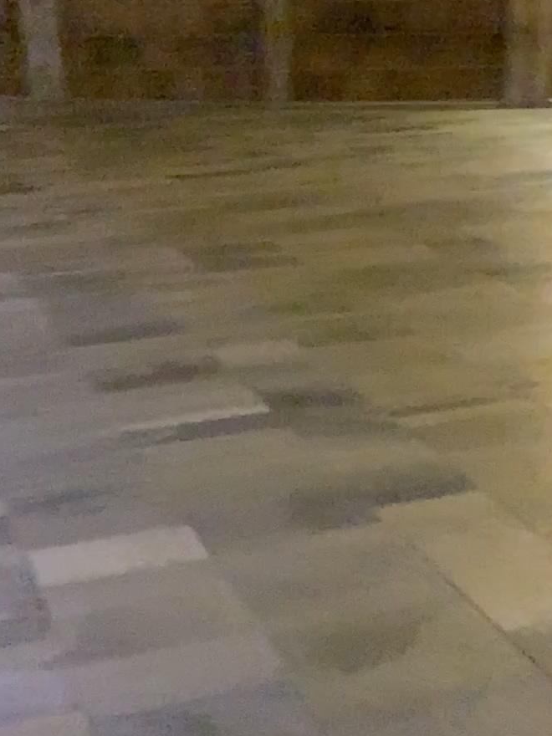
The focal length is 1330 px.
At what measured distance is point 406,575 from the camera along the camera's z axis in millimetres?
2947

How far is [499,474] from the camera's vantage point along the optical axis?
347 centimetres

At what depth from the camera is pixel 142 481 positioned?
349cm

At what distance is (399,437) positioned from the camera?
12.3 feet

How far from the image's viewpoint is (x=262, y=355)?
14.7ft

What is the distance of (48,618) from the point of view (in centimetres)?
278

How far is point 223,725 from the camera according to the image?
7.85 feet

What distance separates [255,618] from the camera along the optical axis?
2772 millimetres
